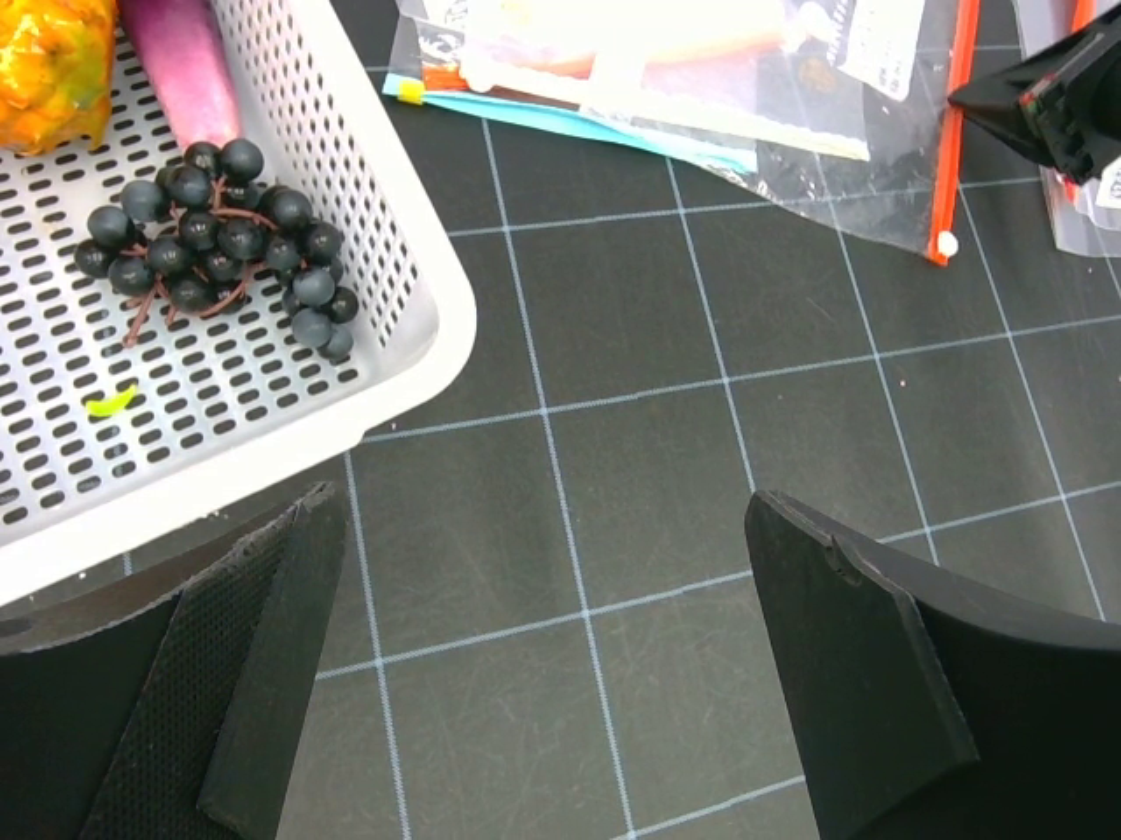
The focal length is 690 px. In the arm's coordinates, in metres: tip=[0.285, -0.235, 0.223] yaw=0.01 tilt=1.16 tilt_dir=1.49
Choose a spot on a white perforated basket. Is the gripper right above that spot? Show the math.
White perforated basket: pixel (239, 406)
Spot straight below the gripper: (465, 569)
Error right in the picture ≈ -0.113 m
Error up in the picture ≈ 0.074 m
Picture right, in the arm's axes = (cos(yaw), sin(yaw)) = (cos(0.01), sin(0.01)) = (1.000, 0.010)
Picture up, in the arm's axes = (-sin(yaw), cos(yaw)) = (-0.010, 1.000)
Move = error right × picture right + error up × picture up = -0.113 × (1.000, 0.010) + 0.074 × (-0.010, 1.000) = (-0.114, 0.073) m
New position = tip + move = (0.285, -0.235) + (-0.114, 0.073) = (0.171, -0.162) m
Distance to move = √((-0.114)² + 0.073²) = 0.135 m
Lined up (within 0.02 m)? 0.135 ≥ 0.02, so no
